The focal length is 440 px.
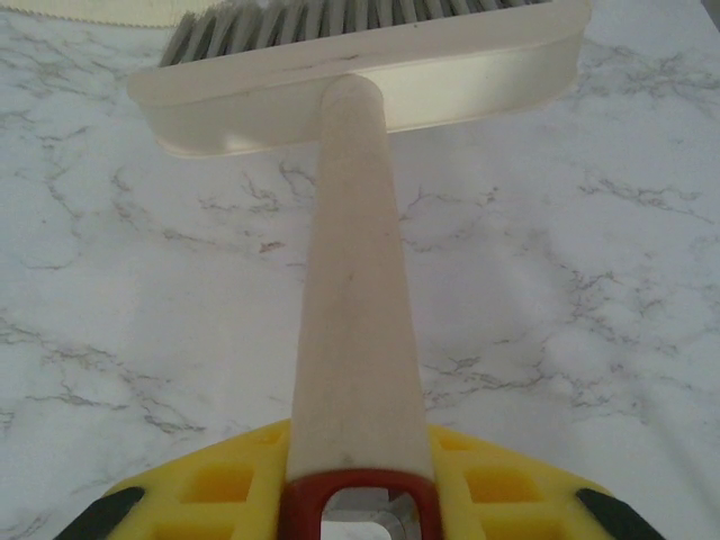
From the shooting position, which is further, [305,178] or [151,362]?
[305,178]

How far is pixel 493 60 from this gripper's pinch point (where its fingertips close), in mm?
118

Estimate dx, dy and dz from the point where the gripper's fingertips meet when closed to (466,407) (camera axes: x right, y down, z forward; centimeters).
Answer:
(5.6, 3.5, 14.2)

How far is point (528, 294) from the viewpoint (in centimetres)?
27.1

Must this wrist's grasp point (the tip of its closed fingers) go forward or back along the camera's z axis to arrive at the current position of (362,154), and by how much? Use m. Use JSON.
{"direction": "forward", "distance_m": 0.020}

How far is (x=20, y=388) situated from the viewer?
0.697 ft

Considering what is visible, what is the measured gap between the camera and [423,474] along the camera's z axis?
0.067 metres

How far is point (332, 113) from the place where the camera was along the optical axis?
0.131 metres

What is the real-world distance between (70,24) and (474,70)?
0.330 m

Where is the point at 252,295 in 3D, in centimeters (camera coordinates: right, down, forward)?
(-6.0, 1.2, 24.8)

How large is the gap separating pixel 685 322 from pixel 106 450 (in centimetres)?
33.6

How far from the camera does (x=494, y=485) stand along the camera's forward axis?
0.073m

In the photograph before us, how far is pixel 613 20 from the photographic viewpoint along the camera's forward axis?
0.410 m

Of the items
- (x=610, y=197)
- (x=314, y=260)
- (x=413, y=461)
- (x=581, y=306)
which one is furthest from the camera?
(x=610, y=197)

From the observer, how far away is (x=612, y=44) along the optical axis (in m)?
0.394

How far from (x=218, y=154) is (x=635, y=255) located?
0.271 m

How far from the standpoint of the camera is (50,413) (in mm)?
209

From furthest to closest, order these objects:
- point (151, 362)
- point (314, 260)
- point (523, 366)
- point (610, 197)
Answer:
point (610, 197), point (523, 366), point (151, 362), point (314, 260)

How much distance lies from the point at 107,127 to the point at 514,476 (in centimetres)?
31.3

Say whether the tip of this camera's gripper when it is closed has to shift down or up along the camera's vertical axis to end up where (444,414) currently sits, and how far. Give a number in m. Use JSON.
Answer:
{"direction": "down", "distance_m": 0.038}

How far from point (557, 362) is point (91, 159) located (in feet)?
1.007

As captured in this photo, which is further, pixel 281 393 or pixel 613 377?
pixel 613 377

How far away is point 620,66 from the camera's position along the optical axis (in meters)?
0.381

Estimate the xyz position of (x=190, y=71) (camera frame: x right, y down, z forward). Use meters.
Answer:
(-0.059, -0.070, 0.153)

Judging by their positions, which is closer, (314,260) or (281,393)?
(314,260)

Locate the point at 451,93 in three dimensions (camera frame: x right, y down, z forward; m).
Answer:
(0.030, -0.059, 0.145)

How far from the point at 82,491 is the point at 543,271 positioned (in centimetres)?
27.3
